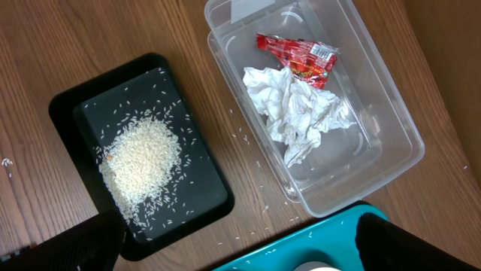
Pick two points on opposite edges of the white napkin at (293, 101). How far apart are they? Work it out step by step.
Physical size ≈ 14.3 cm
Endpoints: (273, 69), (320, 143)
Size in pixels = √((320 − 273)² + (143 − 69)²) = 88 px
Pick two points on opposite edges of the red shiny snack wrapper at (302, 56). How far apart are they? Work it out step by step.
Physical size ≈ 13.0 cm
Endpoints: (257, 35), (331, 70)
Size in pixels = √((331 − 257)² + (70 − 35)²) = 82 px
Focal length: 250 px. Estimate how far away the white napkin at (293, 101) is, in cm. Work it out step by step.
Depth = focal length × physical size ÷ size in pixels = 250 × 14.3 ÷ 88 = 40.6 cm
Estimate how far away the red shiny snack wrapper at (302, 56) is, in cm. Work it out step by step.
Depth = focal length × physical size ÷ size in pixels = 250 × 13.0 ÷ 82 = 39.6 cm
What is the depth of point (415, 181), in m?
0.440
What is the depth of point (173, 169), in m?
0.398
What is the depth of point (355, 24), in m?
0.332
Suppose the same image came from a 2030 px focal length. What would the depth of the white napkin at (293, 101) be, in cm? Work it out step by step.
Depth = focal length × physical size ÷ size in pixels = 2030 × 14.3 ÷ 88 = 329.9 cm
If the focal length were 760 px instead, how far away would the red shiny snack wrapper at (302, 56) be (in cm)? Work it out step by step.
Depth = focal length × physical size ÷ size in pixels = 760 × 13.0 ÷ 82 = 120.5 cm
